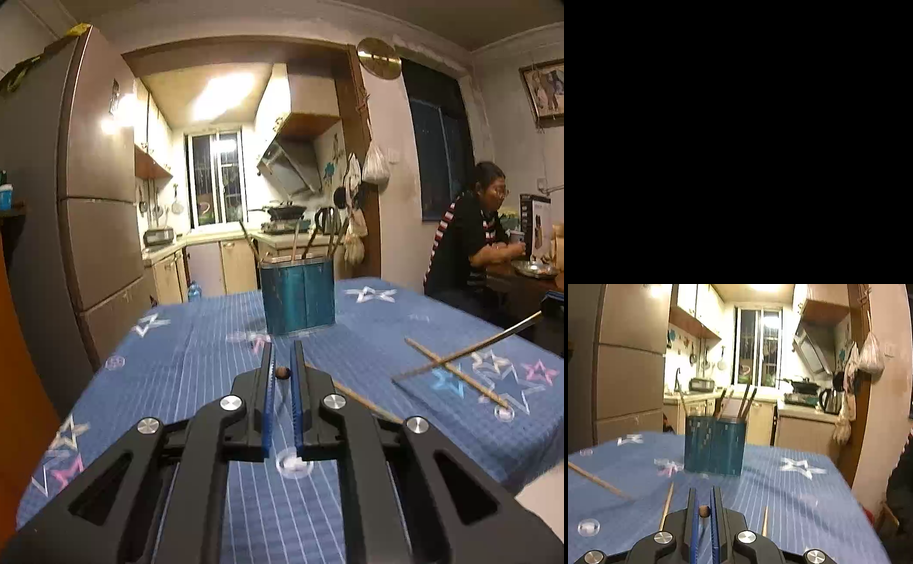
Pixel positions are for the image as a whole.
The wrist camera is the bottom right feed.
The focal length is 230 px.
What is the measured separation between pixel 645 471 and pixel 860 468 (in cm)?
134.5

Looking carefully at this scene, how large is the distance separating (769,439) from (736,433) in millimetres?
2674

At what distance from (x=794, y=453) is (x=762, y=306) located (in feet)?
10.731

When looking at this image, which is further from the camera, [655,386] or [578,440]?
[655,386]

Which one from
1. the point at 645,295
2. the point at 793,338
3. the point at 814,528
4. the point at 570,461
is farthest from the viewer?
the point at 793,338

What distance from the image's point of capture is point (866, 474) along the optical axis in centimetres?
134.5

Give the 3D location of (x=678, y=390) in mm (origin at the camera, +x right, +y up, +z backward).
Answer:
(-742, 402, -2641)

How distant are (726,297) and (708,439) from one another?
3.390m

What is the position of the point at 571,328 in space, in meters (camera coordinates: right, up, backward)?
(-0.842, 0.517, -0.848)

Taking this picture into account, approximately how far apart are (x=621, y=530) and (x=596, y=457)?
1.173 feet

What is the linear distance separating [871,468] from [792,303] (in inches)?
110.75

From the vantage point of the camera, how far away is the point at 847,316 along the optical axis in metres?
1.641

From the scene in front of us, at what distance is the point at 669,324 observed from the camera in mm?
2509

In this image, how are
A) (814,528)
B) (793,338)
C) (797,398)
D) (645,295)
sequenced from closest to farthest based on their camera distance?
1. (814,528)
2. (645,295)
3. (797,398)
4. (793,338)

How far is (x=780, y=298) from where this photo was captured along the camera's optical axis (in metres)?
3.051

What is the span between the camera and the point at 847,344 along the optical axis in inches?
66.66

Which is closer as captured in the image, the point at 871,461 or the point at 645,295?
the point at 645,295

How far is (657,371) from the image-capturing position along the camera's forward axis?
1.280 metres

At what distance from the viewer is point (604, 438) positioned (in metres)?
0.911

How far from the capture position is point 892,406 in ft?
4.125

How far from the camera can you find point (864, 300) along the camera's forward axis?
117.4 centimetres

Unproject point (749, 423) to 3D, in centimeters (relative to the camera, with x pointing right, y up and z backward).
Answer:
(12.7, 0.8, -317.4)

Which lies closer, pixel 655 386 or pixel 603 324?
pixel 603 324
